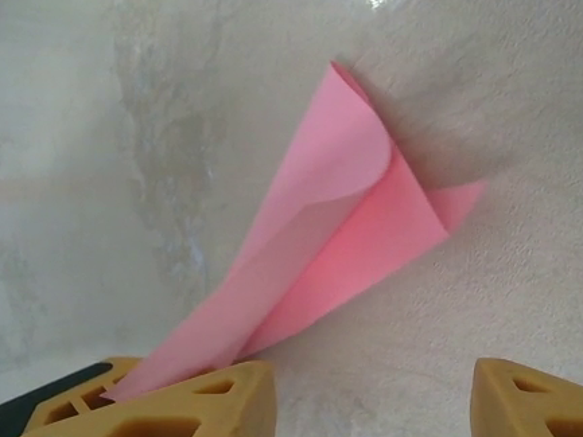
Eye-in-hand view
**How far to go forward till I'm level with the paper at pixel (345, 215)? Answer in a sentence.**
Ignoring sideways offset, the paper is ahead of the fingertips along the gripper's axis by 8.7cm.

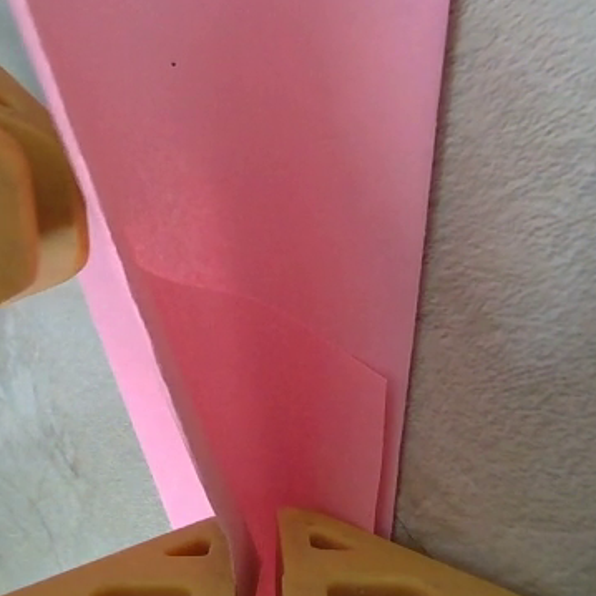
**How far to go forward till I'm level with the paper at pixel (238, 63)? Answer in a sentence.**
Ignoring sideways offset, the paper at pixel (238, 63) is ahead of the fingertips along the gripper's axis by 2.7cm.

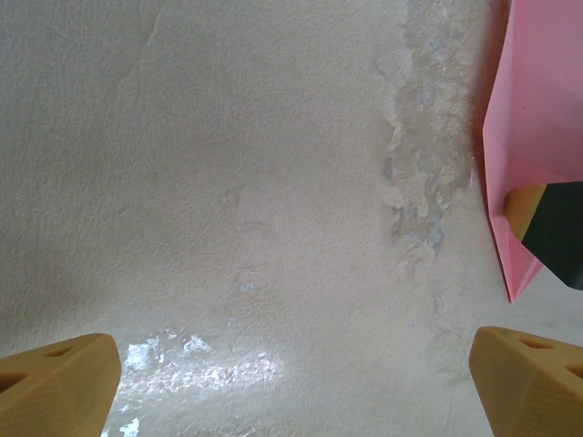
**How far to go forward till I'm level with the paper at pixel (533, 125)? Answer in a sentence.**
Ignoring sideways offset, the paper is ahead of the fingertips along the gripper's axis by 16.7cm.

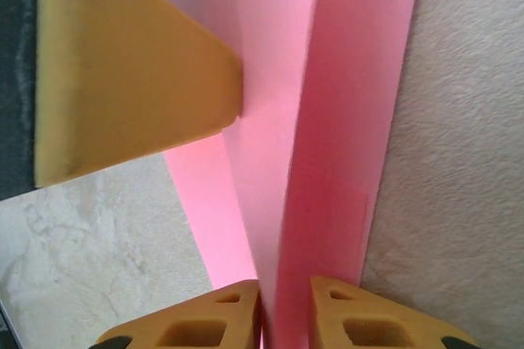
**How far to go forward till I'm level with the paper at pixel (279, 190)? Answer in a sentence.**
Ignoring sideways offset, the paper is ahead of the fingertips along the gripper's axis by 0.8cm.

